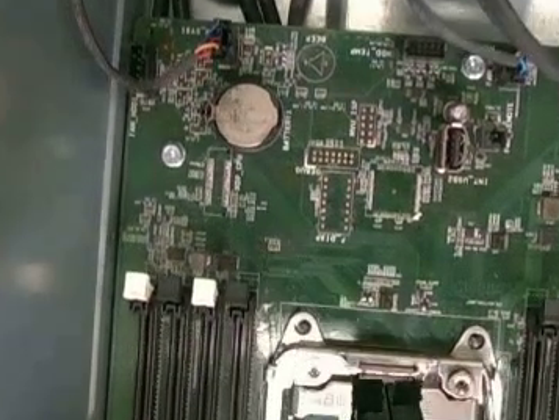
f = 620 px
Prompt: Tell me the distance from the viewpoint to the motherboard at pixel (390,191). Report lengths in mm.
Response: 198 mm

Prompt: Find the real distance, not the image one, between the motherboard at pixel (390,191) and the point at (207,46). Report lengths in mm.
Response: 72 mm

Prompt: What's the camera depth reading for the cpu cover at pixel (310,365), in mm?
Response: 200 mm

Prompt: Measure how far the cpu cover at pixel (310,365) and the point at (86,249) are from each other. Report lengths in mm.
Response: 77 mm

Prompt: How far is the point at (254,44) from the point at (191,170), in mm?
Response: 45 mm

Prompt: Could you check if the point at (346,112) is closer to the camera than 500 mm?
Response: Yep

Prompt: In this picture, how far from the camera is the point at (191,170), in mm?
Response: 206 mm

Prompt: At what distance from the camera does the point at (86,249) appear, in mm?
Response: 197 mm

